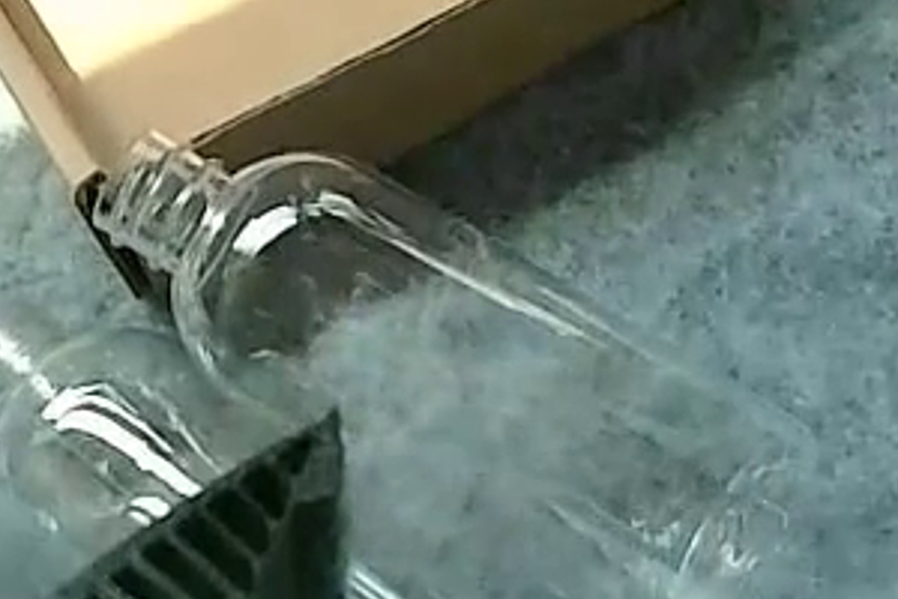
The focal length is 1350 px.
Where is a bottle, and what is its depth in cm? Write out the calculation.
Pixel: (522, 441)
Endpoints: (100, 198), (750, 587)
Size in the image = √((750 − 100)² + (587 − 198)²) = 758 px
Actual size ≈ 12.1 cm
Distance = focal length × actual size ÷ size in the image = 1350 × 12.1 ÷ 758 = 21.6 cm
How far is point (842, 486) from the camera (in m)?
0.223
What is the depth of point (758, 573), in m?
0.219
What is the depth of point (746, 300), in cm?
23.9
